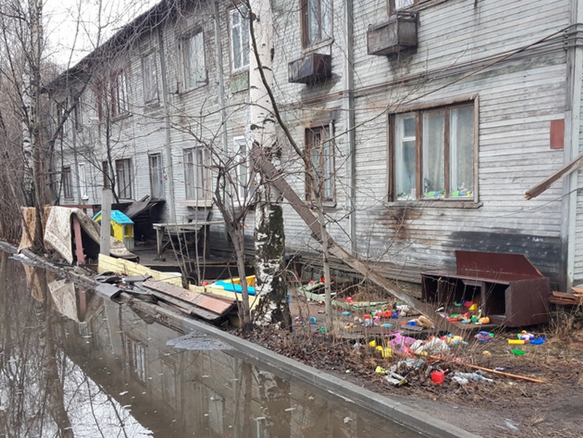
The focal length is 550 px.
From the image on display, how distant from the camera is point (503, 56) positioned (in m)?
7.98

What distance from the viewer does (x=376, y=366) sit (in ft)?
18.6

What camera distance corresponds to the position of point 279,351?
641 cm

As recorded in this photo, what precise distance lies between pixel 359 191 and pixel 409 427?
5491mm

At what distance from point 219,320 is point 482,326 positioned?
357 cm

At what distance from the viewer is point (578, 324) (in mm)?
6994

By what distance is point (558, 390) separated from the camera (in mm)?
5096

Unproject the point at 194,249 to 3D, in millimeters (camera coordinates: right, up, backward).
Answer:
(-2911, -923, -16639)

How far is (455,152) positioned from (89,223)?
996 cm

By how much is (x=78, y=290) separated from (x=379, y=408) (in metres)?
8.81

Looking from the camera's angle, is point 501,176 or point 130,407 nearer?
point 130,407

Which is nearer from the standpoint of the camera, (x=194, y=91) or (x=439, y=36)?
(x=439, y=36)

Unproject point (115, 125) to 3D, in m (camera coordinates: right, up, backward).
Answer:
(-6.83, 3.64, -21.68)

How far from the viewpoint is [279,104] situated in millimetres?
12607

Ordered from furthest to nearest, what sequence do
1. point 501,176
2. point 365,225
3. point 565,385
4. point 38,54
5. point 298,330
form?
point 38,54
point 365,225
point 501,176
point 298,330
point 565,385

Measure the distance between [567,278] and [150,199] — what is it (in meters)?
14.9

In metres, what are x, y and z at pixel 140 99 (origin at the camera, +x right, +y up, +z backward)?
(-5.34, 4.25, -19.80)

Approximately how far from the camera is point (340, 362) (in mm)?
5909

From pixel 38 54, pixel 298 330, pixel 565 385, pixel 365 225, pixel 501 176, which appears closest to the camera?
pixel 565 385

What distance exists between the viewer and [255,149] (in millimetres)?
6945

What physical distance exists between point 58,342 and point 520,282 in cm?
620

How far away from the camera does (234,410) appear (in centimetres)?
517

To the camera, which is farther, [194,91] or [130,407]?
[194,91]
